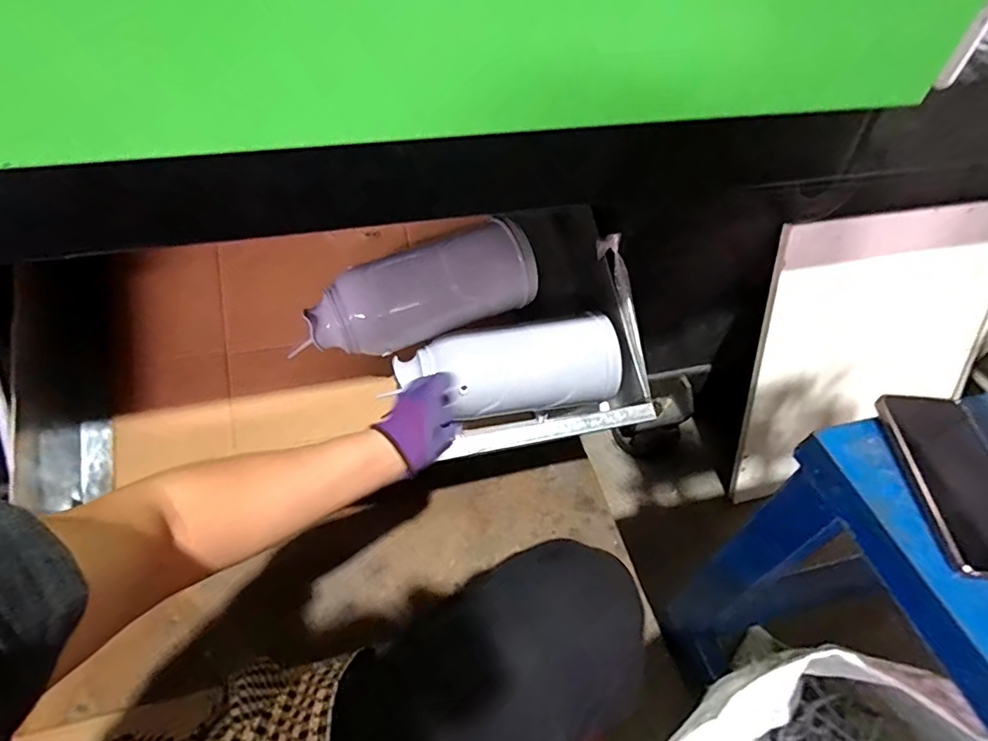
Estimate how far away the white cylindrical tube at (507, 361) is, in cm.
87.8
